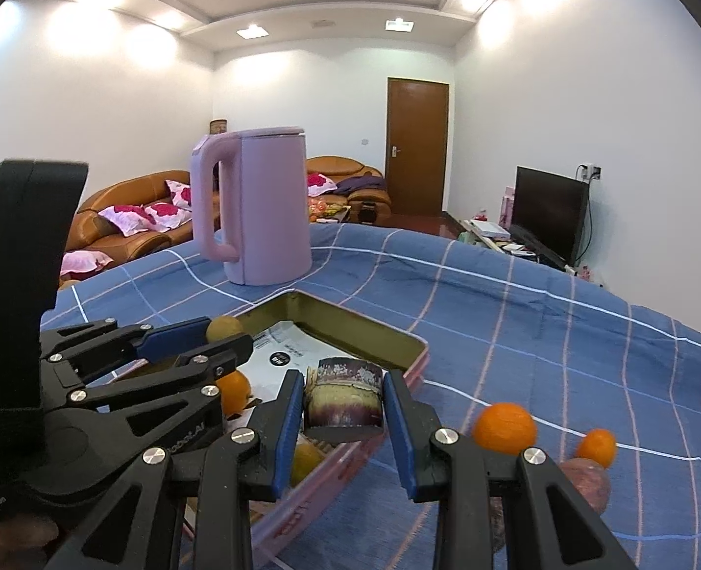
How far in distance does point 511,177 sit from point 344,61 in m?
2.911

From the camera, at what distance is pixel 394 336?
0.762 ft

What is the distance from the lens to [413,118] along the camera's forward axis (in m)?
3.711

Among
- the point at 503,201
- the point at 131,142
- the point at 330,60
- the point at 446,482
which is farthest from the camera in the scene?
the point at 330,60

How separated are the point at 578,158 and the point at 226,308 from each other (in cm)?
188.6

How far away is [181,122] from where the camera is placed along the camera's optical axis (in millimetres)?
3033

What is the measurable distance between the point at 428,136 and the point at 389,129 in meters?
0.573

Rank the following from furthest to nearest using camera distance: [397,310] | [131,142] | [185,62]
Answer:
[185,62]
[131,142]
[397,310]

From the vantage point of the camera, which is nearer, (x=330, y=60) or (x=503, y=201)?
(x=503, y=201)

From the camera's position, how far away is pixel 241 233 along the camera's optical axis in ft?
1.220

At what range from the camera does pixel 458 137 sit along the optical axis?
139.40 inches

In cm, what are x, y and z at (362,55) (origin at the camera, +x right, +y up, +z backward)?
(19.5, 325.2, -333.8)

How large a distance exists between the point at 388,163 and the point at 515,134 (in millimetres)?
2216

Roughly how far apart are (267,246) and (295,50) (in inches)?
176.84

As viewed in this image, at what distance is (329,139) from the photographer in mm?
3859

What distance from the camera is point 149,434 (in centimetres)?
6.8

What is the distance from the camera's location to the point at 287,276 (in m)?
0.417

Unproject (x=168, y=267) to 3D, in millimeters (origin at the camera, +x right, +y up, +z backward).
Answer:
(-274, 30, -396)

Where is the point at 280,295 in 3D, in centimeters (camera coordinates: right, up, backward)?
(-6.5, -0.9, -27.8)

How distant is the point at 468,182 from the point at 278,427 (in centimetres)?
369.1

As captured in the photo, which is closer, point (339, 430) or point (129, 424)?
point (129, 424)

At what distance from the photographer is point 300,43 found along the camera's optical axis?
3267 mm

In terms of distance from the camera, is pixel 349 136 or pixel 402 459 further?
pixel 349 136
